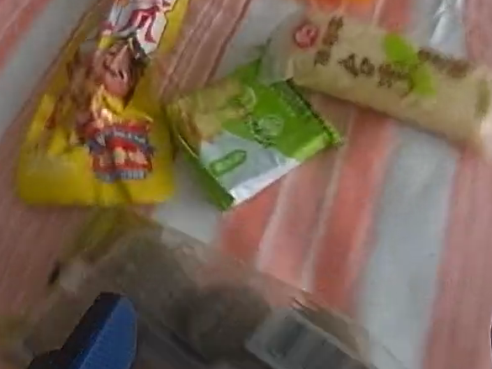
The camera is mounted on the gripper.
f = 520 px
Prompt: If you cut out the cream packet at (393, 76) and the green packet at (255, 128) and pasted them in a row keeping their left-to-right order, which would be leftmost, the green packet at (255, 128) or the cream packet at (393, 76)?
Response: The green packet.

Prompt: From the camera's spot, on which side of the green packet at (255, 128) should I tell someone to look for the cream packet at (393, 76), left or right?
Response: Right.

